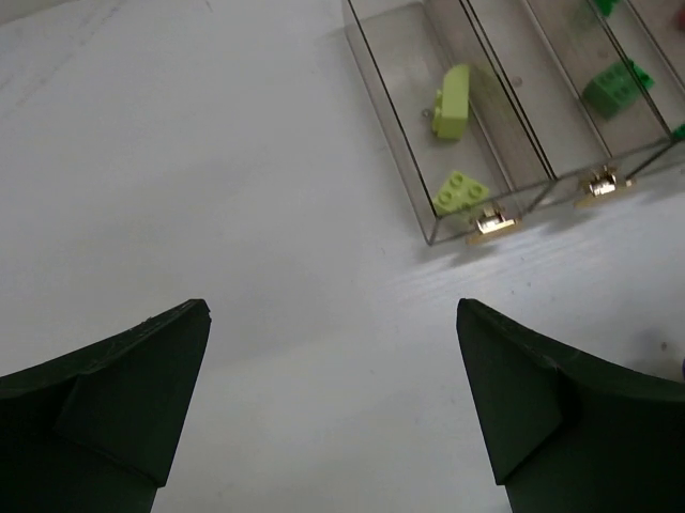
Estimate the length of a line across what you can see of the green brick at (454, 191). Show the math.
Actual size ≈ 3.5 cm
Edge pixels: (433, 200), (477, 182)
Size in the image = sqrt((477 - 433)^2 + (200 - 182)^2) = 48 px
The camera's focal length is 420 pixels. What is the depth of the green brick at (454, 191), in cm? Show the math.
Distance from the camera = focal length * actual size / size in the image = 420 * 3.5 / 48 = 30.6 cm
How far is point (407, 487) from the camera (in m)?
0.285
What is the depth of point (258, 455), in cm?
30.0
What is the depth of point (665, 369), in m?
0.287
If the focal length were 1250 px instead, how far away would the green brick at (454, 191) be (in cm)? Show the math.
Distance from the camera = focal length * actual size / size in the image = 1250 * 3.5 / 48 = 91.1 cm
